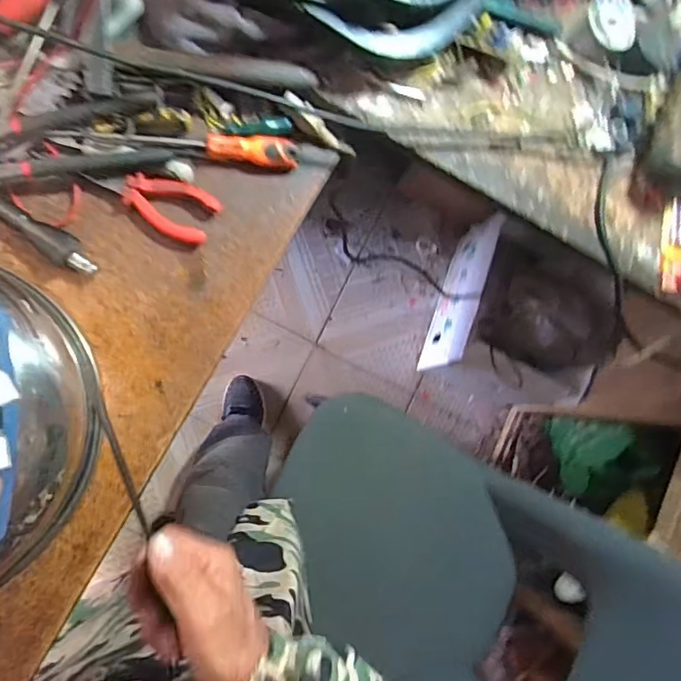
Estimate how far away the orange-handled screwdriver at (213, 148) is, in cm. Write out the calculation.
Opposite edges: (136, 144), (299, 148)
Actual size across the view ≈ 16.3 cm
Size in pixels = √((299 - 136)² + (148 - 144)²) = 163 px
Focal length ≈ 500 px
Distance = focal length × actual size / size in pixels = 500 × 16.3 / 163 = 50.0 cm
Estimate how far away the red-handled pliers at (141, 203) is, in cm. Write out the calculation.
Opposite edges: (106, 183), (205, 233)
Actual size across the view ≈ 10.8 cm
Size in pixels = √((205 - 106)² + (233 - 183)²) = 111 px
Distance = focal length × actual size / size in pixels = 500 × 10.8 / 111 = 48.6 cm
